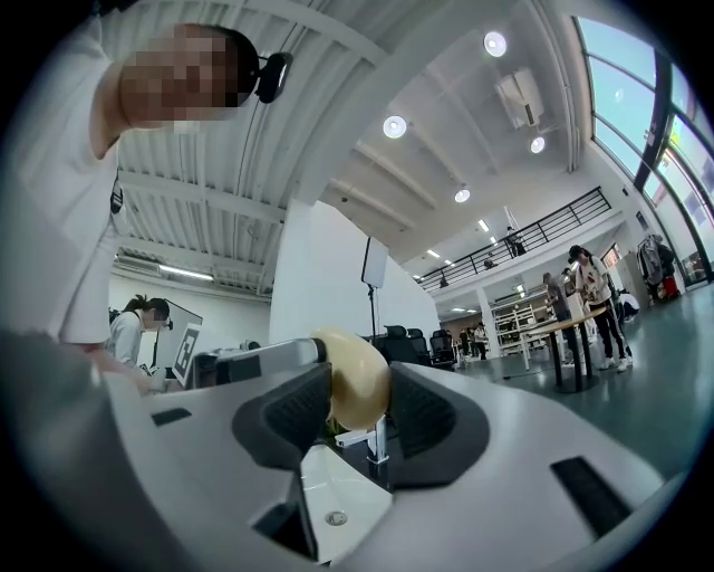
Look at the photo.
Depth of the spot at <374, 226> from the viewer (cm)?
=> 725.4 centimeters
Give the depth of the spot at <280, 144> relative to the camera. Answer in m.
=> 1.285 meters
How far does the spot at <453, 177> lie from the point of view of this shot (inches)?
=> 200.7 inches
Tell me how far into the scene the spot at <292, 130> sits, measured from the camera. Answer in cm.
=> 117.2 centimeters
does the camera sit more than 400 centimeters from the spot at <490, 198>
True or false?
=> true
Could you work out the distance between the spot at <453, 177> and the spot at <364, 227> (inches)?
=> 163.0 inches
